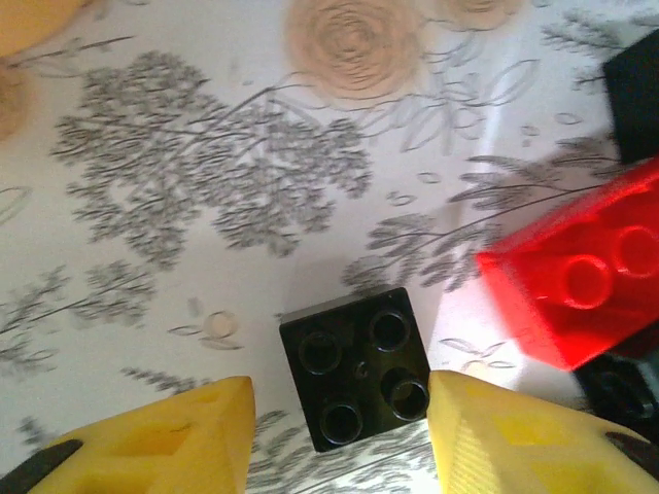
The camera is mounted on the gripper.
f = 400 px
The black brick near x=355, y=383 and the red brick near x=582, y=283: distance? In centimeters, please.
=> Close to 6.0 cm.
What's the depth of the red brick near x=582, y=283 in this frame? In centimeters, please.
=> Somewhere near 9.7 cm.
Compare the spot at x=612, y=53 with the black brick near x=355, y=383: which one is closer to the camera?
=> Pretty sure it's the black brick near x=355, y=383.
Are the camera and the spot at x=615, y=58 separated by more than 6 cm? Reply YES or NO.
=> YES
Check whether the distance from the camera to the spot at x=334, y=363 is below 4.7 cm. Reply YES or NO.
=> NO
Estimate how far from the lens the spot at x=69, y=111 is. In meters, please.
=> Roughly 0.109 m.
